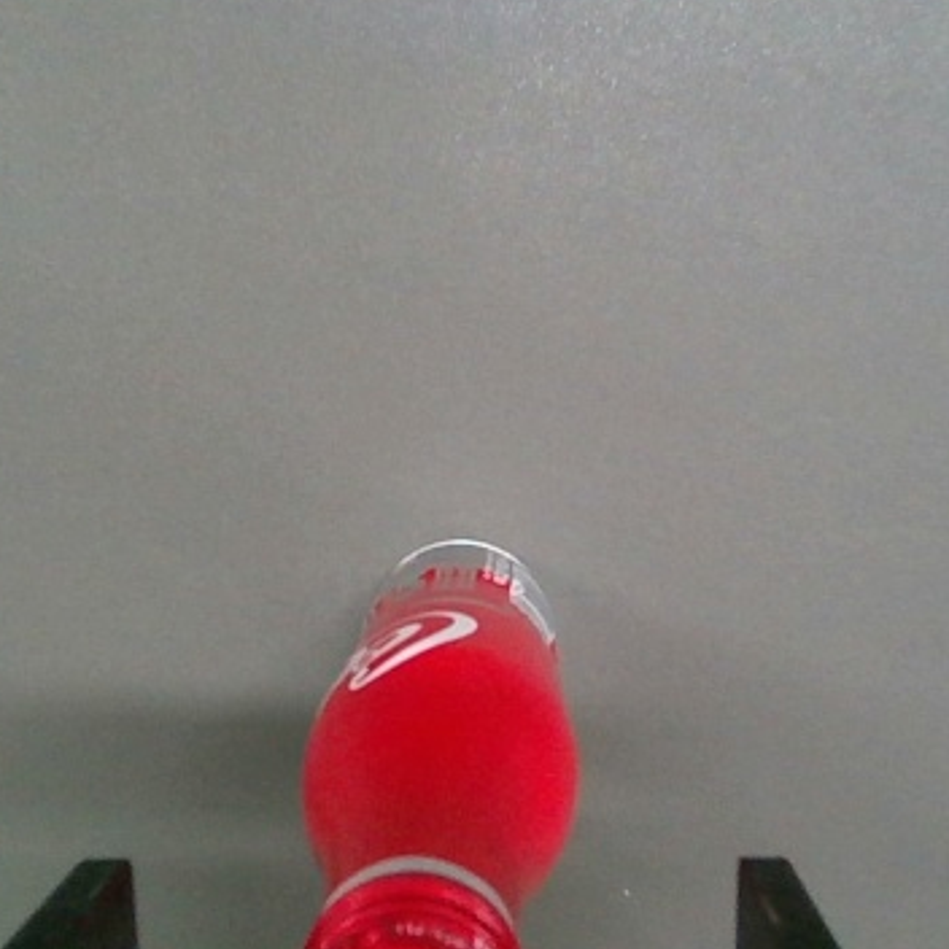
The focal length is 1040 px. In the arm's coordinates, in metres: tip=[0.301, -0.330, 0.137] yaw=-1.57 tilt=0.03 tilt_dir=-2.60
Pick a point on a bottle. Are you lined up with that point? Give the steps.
Bottle: at (438, 777)
Spot straight below the gripper: (424, 878)
Error right in the image ≈ 0.003 m
Error up in the image ≈ 0.017 m
Image right, in the arm's axes = (cos(yaw), sin(yaw)) = (cos(-1.57), sin(-1.57)) = (0.001, -1.000)
Image up, in the arm's axes = (-sin(yaw), cos(yaw)) = (1.000, 0.001)
Move = error right × image right + error up × image up = 0.003 × (0.001, -1.000) + 0.017 × (1.000, 0.001) = (0.017, -0.003) m
New position = tip + move = (0.301, -0.330) + (0.017, -0.003) = (0.318, -0.333) m
Distance to move = √(0.017² + (-0.003)²) = 0.017 m
Lined up (within 0.02 m)? 0.017 < 0.02, so yes
